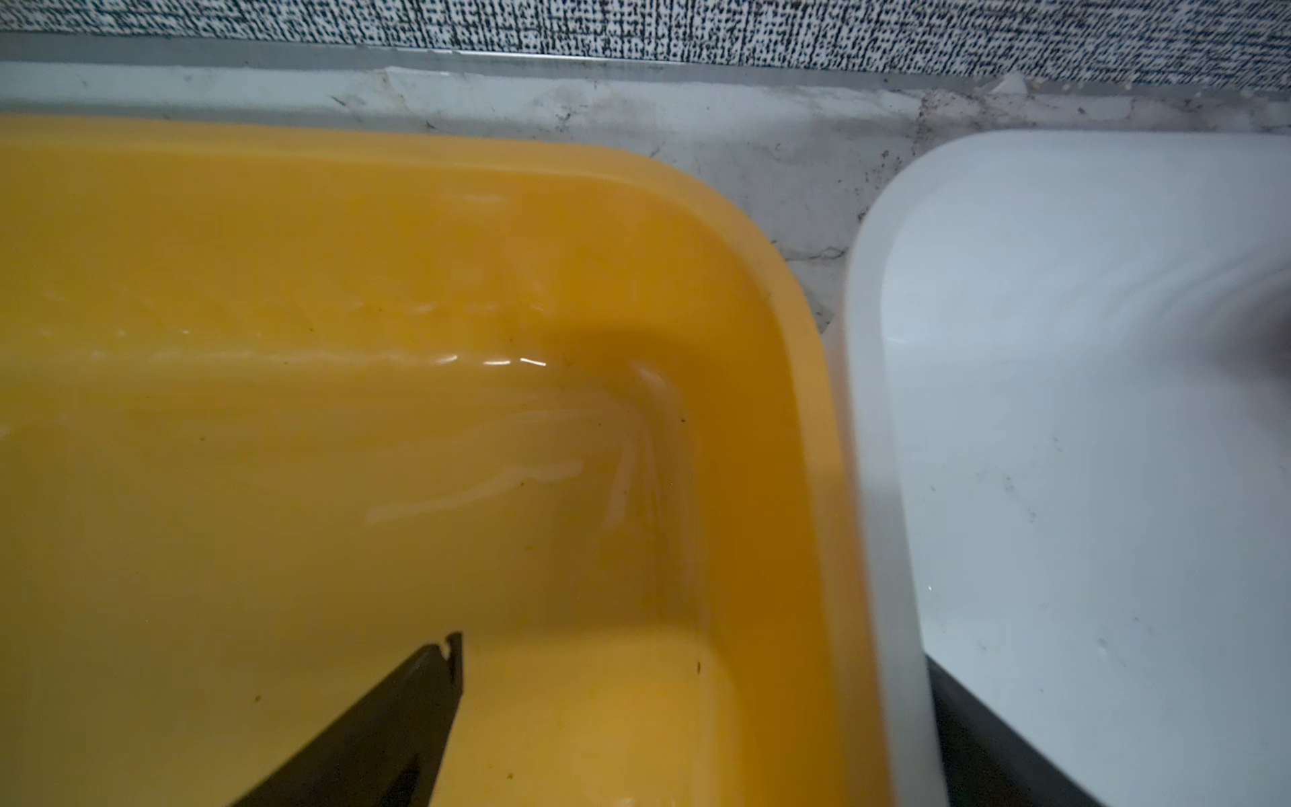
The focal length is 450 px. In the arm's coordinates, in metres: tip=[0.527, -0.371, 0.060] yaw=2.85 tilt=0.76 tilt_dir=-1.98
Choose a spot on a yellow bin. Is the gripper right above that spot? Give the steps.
Yellow bin: at (405, 388)
Spot straight below the gripper: (645, 630)
Error right in the picture: about -0.079 m
Error up in the picture: about 0.070 m
Picture right, in the arm's axes = (cos(yaw), sin(yaw)) = (cos(2.85), sin(2.85)) = (-0.958, 0.287)
Picture up, in the arm's axes = (-sin(yaw), cos(yaw)) = (-0.287, -0.958)
Move = error right * picture right + error up * picture up = -0.079 * (-0.958, 0.287) + 0.070 * (-0.287, -0.958) = (0.056, -0.090) m
New position = tip + move = (0.527, -0.371) + (0.056, -0.090) = (0.583, -0.461) m
Length of the move = sqrt(0.056^2 + (-0.090)^2) = 0.106 m
Lined up (within 0.02 m)? 0.106 >= 0.02, so no
